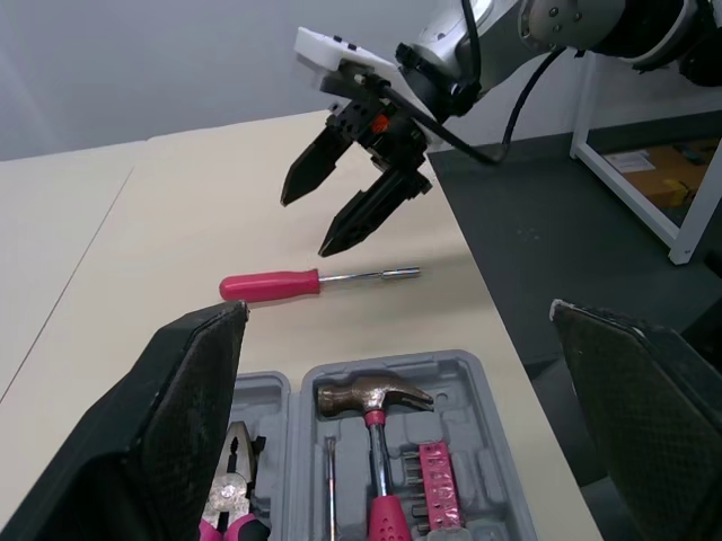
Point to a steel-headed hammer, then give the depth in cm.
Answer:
(372, 397), 27.7 cm

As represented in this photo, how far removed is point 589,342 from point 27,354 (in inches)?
17.00

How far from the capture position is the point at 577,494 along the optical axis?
9.55 inches

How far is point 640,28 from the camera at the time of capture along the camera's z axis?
279 millimetres

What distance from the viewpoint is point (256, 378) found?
0.297 meters

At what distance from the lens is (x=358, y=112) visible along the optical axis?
0.913 feet

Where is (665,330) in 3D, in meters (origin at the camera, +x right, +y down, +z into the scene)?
(0.050, 0.010, 0.073)

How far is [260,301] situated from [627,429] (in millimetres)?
333

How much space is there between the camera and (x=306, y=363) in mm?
327

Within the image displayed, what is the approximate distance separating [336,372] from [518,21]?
0.830 feet

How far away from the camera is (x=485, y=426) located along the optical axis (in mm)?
257

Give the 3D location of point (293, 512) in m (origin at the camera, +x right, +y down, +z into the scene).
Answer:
(-0.038, 0.127, 0.230)

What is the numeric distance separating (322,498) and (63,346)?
26.9 centimetres

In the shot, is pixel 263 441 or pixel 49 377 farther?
pixel 49 377

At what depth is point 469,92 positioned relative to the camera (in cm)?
30.1

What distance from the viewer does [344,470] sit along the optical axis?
248 mm

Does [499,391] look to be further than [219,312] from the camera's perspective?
Yes

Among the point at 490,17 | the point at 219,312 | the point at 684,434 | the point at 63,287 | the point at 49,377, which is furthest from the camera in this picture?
the point at 63,287
